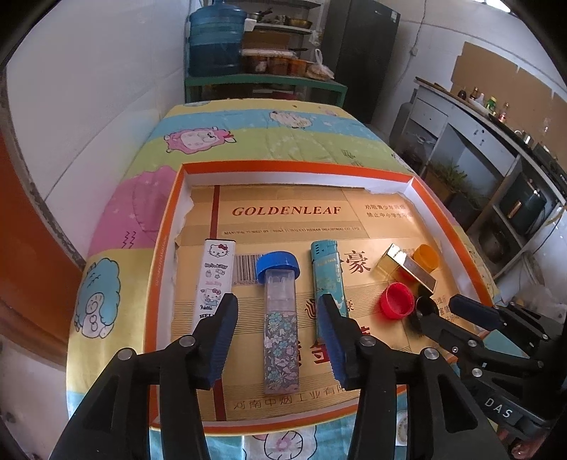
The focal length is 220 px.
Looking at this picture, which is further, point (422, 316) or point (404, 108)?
point (404, 108)

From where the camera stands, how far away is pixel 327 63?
1.54 m

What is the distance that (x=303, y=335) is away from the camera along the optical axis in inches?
5.63

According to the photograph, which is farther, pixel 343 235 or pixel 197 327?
pixel 343 235

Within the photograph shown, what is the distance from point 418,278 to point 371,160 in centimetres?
24.9

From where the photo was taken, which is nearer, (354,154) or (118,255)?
(118,255)

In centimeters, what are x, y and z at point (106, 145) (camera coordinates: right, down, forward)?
(-22.2, -12.5, 19.4)

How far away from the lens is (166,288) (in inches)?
5.54

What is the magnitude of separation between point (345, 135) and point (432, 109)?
3.868ft

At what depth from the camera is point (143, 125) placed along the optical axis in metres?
0.32

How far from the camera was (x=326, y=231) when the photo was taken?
8.13 inches

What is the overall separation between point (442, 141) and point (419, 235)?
4.281ft

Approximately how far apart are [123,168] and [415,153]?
1.70 m

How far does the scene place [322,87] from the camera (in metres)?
0.89

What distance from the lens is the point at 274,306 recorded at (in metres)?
0.13

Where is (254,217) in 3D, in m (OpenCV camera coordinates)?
(-0.024, -0.024, 0.208)

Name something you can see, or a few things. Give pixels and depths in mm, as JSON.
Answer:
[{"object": "gold box", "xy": [408, 265], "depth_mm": 169}, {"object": "teal lighter", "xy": [328, 280], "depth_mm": 158}, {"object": "red cap", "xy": [397, 301], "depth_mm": 163}, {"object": "orange-rimmed cardboard tray", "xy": [161, 248], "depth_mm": 143}, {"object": "black cap", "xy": [424, 311], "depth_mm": 152}, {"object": "orange cap", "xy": [427, 257], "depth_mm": 193}]

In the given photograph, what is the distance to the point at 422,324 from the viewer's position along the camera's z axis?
13.4 centimetres
